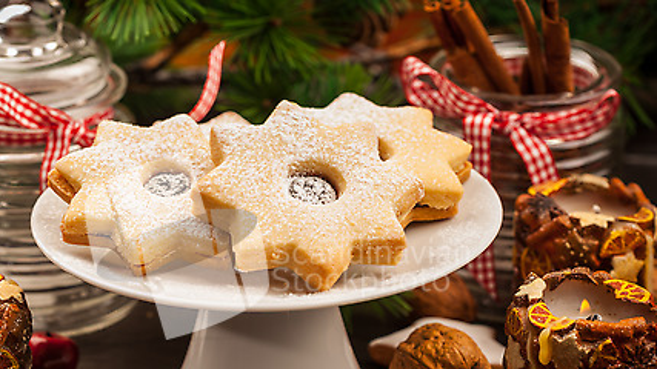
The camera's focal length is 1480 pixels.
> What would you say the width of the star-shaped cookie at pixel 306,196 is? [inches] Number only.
3.0
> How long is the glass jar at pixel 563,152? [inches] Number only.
5.4
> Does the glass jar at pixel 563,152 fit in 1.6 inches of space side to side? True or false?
false
